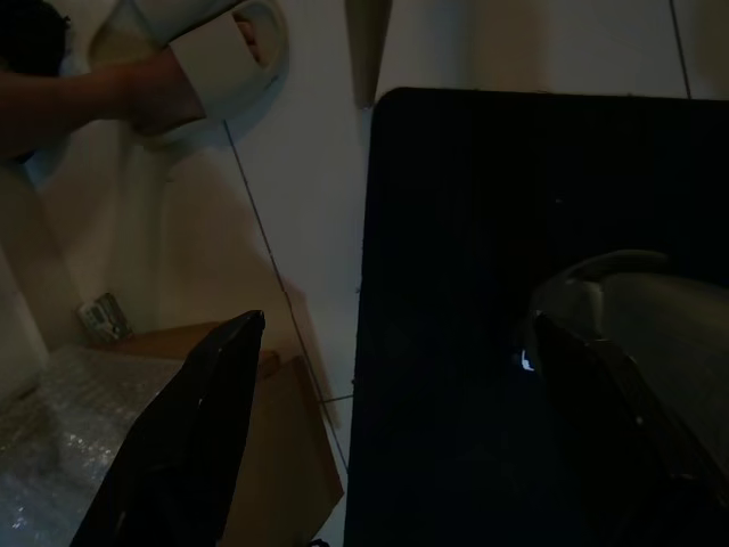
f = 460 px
Work out how far pixel (x=362, y=482) is from the camera's viewpoint. Give it in meters. Digits only.
0.793
Depth check: which is nearer the camera, pixel (x=43, y=470) or pixel (x=100, y=359)?
pixel (x=43, y=470)
Estimate how far from the lens pixel (x=621, y=96) is. Give it in meters. Digits only.
0.568
what is the distance from camera to pixel (x=127, y=181) minus the distance to pixel (x=678, y=21)
Give it in meters. Digits only.
0.182
Work out how far pixel (x=43, y=470) is from pixel (x=127, y=181). Give it in meters. Digits only.
0.462
Range to pixel (x=9, y=508)? Give it in meters. Digits only.
0.343
